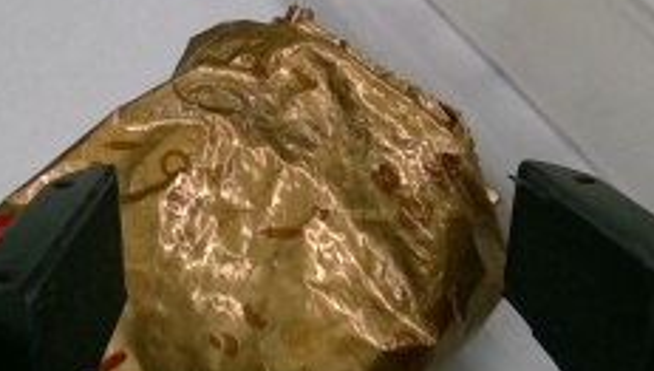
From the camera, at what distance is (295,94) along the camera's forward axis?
4.53 inches

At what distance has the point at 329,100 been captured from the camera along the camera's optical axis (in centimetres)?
11.5

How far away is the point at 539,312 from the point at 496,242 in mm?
26

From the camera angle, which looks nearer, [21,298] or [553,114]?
[21,298]

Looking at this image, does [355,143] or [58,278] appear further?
[355,143]

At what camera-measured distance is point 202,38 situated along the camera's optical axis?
0.127m

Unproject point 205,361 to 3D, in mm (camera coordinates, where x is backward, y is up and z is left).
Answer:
(-103, -29, 21)

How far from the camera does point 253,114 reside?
115mm

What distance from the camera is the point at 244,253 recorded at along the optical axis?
4.28 inches

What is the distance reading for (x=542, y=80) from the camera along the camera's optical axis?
135 mm

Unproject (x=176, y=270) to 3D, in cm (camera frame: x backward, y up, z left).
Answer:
(-10.7, -1.5, 2.7)

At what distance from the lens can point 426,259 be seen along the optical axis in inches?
4.29

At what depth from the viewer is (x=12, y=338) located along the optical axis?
0.059 m

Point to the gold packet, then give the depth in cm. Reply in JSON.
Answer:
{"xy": [304, 230], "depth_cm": 11.0}

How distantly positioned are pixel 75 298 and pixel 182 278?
38mm

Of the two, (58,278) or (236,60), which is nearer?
(58,278)

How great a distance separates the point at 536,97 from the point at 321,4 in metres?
0.063

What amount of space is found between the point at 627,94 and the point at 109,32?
13.0cm
